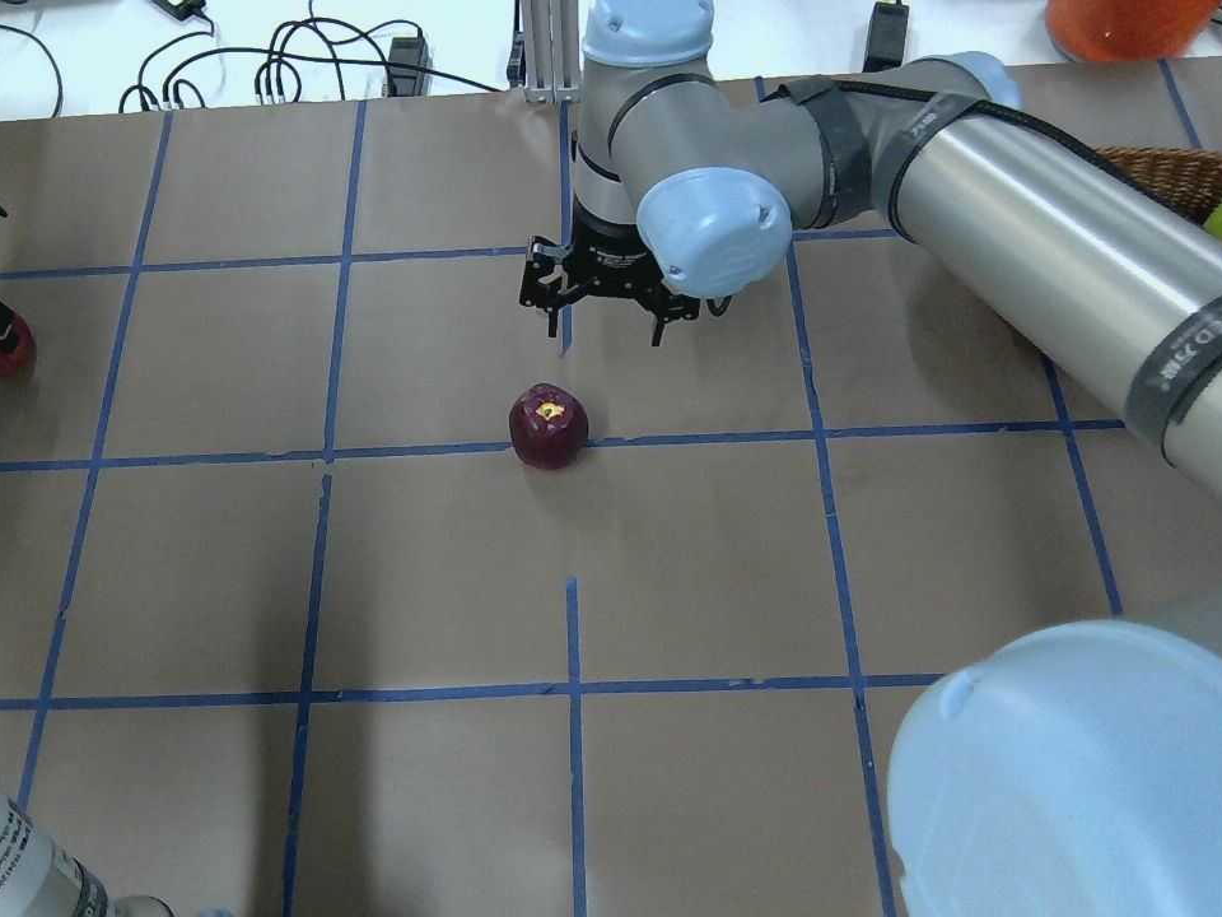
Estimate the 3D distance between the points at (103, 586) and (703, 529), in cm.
57.2
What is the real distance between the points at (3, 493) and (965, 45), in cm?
127.8
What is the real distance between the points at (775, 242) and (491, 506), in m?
0.452
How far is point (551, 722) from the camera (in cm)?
77.4
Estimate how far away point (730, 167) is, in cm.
47.0
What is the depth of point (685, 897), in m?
0.713
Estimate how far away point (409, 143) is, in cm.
105.5
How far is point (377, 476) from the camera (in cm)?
88.0
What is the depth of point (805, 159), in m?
0.479
